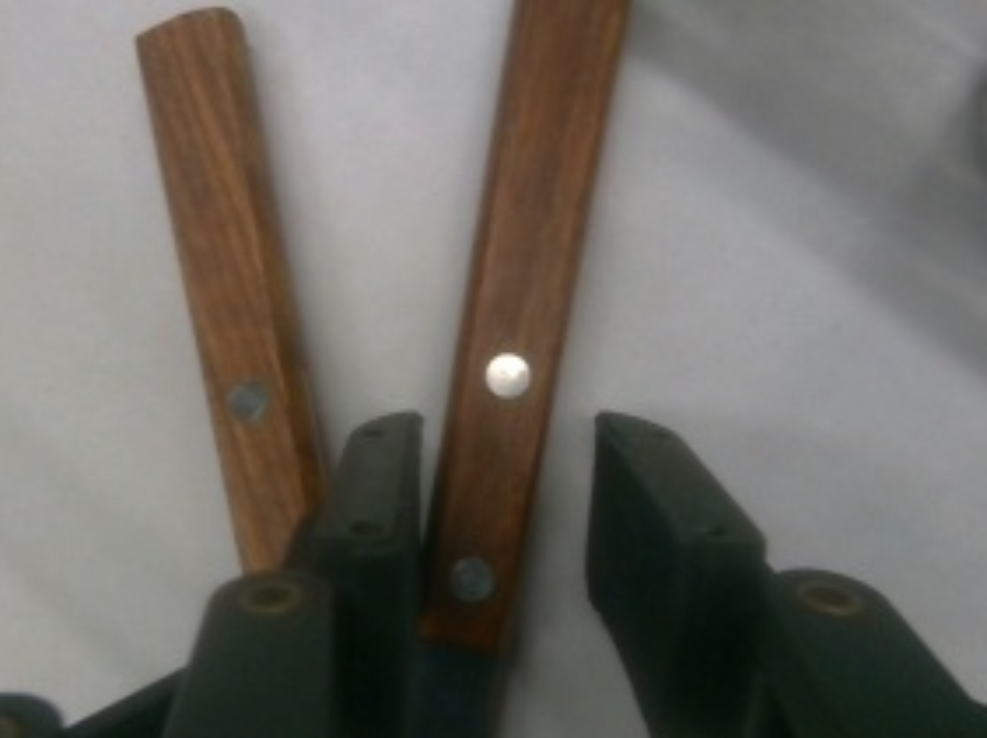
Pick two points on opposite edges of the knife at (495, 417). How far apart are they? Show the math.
True size ≈ 1.3 cm
Edge pixels: (448, 409), (544, 427)
Size in pixels = sqrt((544 - 448)^2 + (427 - 409)^2) = 98 px
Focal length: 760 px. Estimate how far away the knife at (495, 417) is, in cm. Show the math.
Depth = focal length * true size / size in pixels = 760 * 1.3 / 98 = 10.1 cm
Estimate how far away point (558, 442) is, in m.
0.113
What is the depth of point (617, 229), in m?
0.112
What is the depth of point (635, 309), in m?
0.111
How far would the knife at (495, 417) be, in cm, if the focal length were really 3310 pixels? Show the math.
Depth = focal length * true size / size in pixels = 3310 * 1.3 / 98 = 43.9 cm
